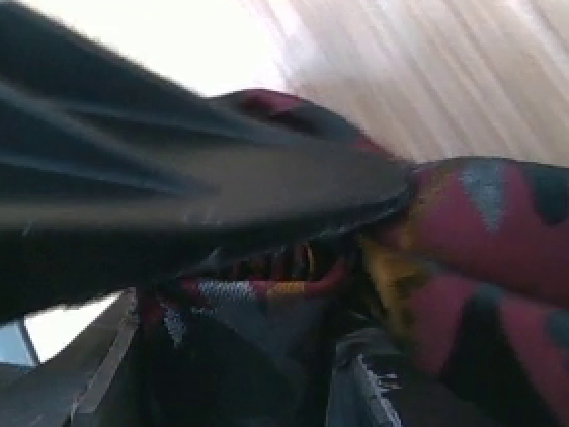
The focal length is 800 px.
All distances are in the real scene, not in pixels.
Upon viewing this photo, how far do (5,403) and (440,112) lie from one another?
8.0cm

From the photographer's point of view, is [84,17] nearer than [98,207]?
No

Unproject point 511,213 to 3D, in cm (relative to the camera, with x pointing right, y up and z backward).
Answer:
(3.2, 0.0, -11.2)

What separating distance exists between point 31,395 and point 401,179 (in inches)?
2.44

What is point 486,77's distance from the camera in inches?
4.74

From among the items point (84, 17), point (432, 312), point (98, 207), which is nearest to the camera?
point (98, 207)

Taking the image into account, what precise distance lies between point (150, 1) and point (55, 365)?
118 millimetres

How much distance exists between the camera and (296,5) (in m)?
0.15

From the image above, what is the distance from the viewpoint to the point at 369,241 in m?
0.12

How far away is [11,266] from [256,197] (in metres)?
0.03

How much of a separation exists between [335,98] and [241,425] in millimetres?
62

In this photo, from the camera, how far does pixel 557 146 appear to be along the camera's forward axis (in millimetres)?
114

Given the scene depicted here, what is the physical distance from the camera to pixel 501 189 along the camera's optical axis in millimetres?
113

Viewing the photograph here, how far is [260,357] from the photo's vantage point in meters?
0.12

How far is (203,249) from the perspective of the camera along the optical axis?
0.09m

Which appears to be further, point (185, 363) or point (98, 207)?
point (185, 363)

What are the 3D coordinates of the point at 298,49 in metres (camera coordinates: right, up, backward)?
(0.003, 0.032, -0.154)

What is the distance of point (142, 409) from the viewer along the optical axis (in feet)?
0.40

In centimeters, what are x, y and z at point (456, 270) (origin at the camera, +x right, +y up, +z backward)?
(2.5, -0.8, -11.7)

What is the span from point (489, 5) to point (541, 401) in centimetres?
5.7

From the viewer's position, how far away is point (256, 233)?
0.10 metres

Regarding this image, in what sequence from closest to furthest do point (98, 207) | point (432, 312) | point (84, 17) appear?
point (98, 207), point (432, 312), point (84, 17)

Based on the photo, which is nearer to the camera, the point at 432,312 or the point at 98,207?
the point at 98,207
